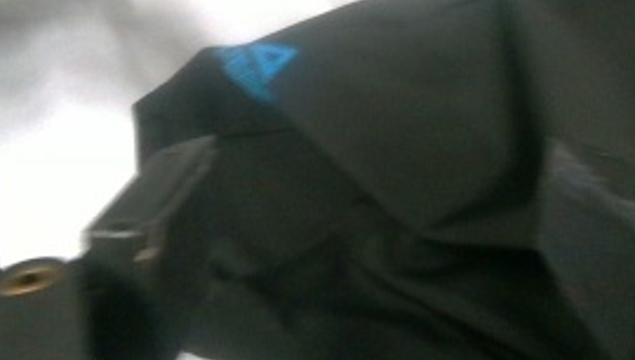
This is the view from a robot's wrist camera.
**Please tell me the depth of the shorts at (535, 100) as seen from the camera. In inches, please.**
7.4

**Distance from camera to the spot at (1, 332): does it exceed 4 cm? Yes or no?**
yes

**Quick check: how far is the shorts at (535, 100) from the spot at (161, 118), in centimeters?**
15.7

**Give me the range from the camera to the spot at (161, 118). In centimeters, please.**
22.9

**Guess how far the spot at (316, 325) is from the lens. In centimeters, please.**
16.1

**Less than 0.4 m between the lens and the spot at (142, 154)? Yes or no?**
yes

